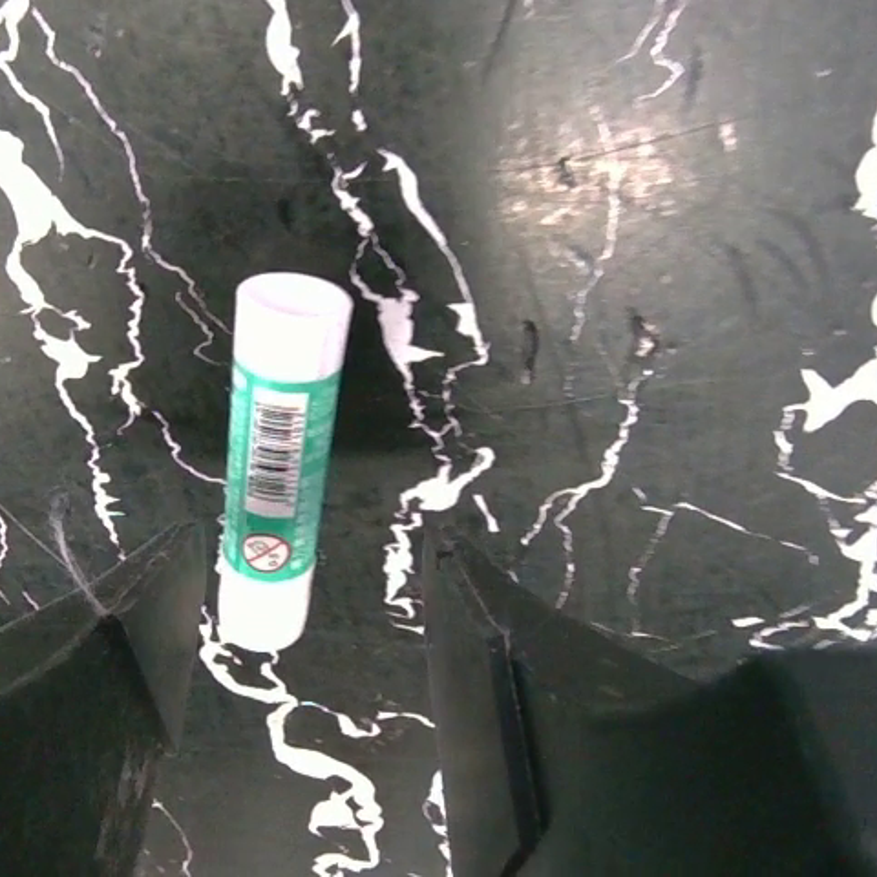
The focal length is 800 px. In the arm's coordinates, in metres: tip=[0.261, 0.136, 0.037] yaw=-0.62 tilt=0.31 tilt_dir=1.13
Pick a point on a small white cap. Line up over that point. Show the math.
Small white cap: pixel (265, 607)
Spot straight below the gripper: (311, 518)
Error right in the image ≈ -0.010 m
Error up in the image ≈ -0.023 m
Image right, in the arm's axes = (cos(yaw), sin(yaw)) = (cos(-0.62), sin(-0.62)) = (0.814, -0.581)
Image up, in the arm's axes = (-sin(yaw), cos(yaw)) = (0.581, 0.814)
Move = error right × image right + error up × image up = -0.010 × (0.814, -0.581) + (-0.023) × (0.581, 0.814) = (-0.022, -0.013) m
Goal = tip + move = (0.261, 0.136) + (-0.022, -0.013) = (0.239, 0.123) m
Distance to move = √((-0.022)² + (-0.013)²) = 0.026 m
Already lined up (within 0.02 m)? 0.026 ≥ 0.02, so no
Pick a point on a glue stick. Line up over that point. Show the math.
Glue stick: pixel (293, 306)
Spot straight below the gripper: (311, 518)
Error right in the image ≈ -0.002 m
Error up in the image ≈ 0.043 m
Image right, in the arm's axes = (cos(yaw), sin(yaw)) = (cos(-0.62), sin(-0.62)) = (0.814, -0.581)
Image up, in the arm's axes = (-sin(yaw), cos(yaw)) = (0.581, 0.814)
Move = error right × image right + error up × image up = -0.002 × (0.814, -0.581) + 0.043 × (0.581, 0.814) = (0.023, 0.036) m
Goal = tip + move = (0.261, 0.136) + (0.023, 0.036) = (0.284, 0.172) m
Distance to move = √(0.023² + 0.036²) = 0.043 m
Already lined up (within 0.02 m)? 0.043 ≥ 0.02, so no
